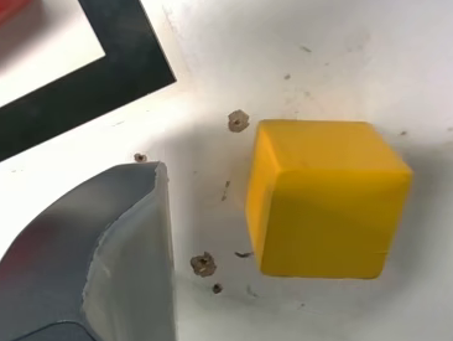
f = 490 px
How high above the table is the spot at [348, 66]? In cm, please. 0.0 centimeters.
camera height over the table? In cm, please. 16.6 centimeters.
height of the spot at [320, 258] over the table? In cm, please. 4.5 centimeters.
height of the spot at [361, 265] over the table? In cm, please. 4.5 centimeters.
